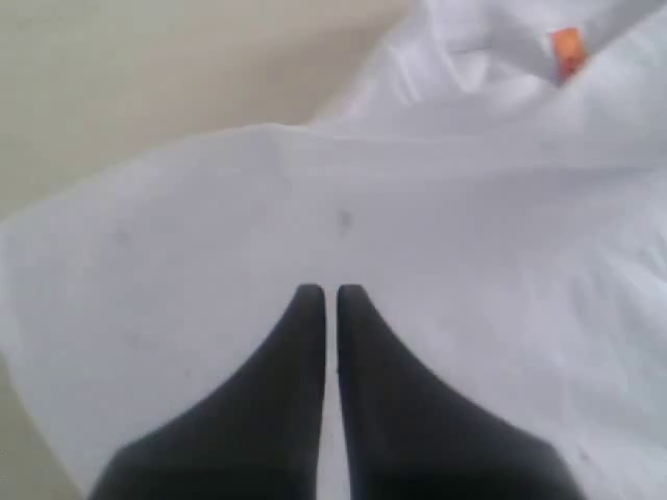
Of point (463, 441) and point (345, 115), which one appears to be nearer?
point (463, 441)

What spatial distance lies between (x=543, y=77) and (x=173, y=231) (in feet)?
0.521

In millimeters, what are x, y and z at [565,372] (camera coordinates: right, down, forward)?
(95, 59, 210)

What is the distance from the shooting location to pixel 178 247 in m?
0.188

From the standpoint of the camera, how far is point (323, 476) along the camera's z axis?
0.189 meters

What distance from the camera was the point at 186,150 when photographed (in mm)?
190

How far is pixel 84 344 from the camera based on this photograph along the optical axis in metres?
0.181

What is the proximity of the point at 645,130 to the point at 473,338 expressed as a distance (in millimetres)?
114

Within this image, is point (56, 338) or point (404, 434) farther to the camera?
point (56, 338)

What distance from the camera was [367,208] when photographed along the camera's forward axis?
0.651 ft

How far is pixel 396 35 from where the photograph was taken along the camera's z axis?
19.1cm

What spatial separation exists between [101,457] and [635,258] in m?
0.221

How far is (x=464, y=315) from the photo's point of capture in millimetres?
204

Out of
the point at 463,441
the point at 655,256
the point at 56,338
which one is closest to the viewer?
the point at 463,441

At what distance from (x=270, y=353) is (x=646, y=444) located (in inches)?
7.94

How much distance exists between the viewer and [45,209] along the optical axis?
0.181 meters

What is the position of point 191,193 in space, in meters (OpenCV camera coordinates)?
(-0.051, -0.012, 0.189)

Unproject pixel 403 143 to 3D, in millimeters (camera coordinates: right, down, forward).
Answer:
(28, -32, 199)

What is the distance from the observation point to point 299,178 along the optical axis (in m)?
0.194

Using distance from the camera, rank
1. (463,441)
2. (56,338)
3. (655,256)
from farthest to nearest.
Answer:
(655,256)
(56,338)
(463,441)

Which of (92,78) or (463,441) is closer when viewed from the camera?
(463,441)

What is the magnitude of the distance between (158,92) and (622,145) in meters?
0.187

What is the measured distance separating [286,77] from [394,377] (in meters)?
0.144
